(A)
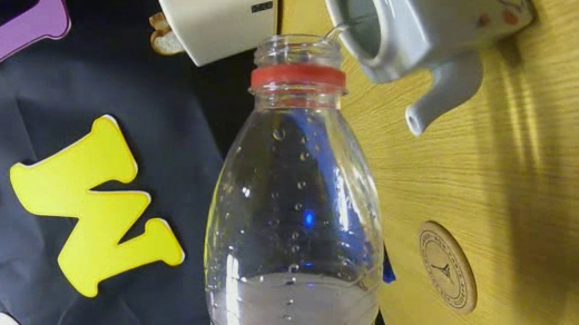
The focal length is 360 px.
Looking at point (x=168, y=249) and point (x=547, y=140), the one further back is point (x=168, y=249).
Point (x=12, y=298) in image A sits 0.619 metres from the camera.
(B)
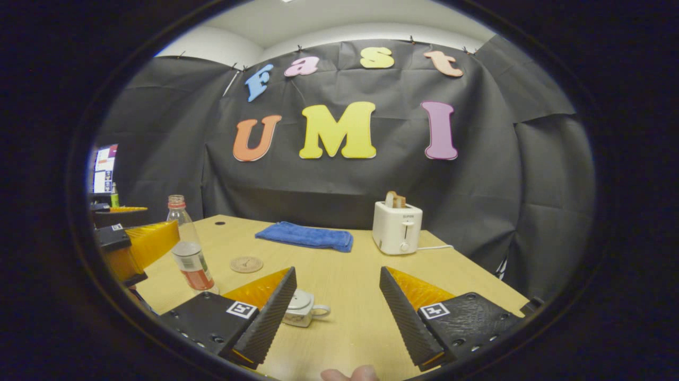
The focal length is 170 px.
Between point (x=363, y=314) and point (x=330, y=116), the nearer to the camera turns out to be point (x=363, y=314).
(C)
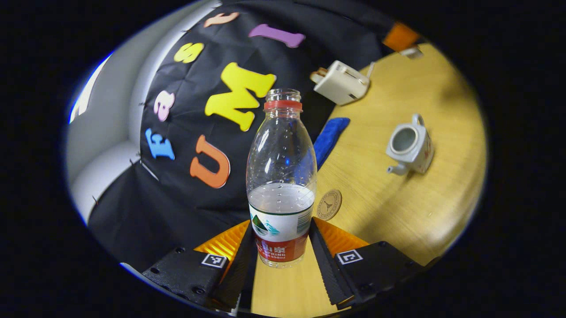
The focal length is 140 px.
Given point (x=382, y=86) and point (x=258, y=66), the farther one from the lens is point (x=258, y=66).
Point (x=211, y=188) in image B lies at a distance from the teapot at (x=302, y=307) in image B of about 1.308 metres.
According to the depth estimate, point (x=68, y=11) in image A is 0.528 metres from the camera.
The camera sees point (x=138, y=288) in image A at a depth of 0.624 metres.
